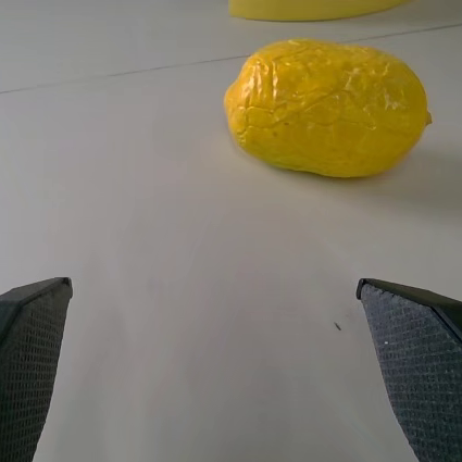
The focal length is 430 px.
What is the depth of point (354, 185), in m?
0.188
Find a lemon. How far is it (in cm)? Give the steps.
Location: (326, 108)
Edge pixels: (226, 93), (427, 124)
Size in the image = sqrt((427 - 226)^2 + (124 - 93)^2) = 203 px
Real size: about 8.2 cm
Depth = focal length * real size / size in the image = 430 * 8.2 / 203 = 17.4 cm
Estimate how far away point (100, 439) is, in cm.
11.6
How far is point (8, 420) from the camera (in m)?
0.067
